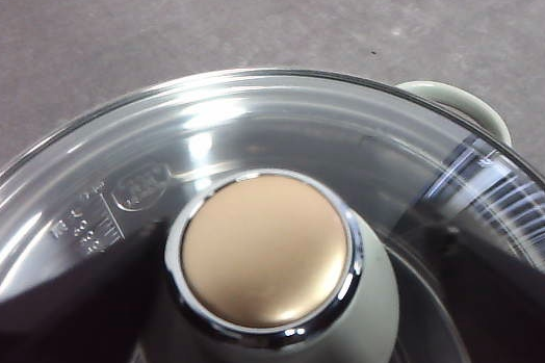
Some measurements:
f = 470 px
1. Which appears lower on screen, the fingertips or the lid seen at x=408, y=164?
the fingertips
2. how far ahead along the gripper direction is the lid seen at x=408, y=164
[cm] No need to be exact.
8 cm
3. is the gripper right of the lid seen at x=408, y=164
no
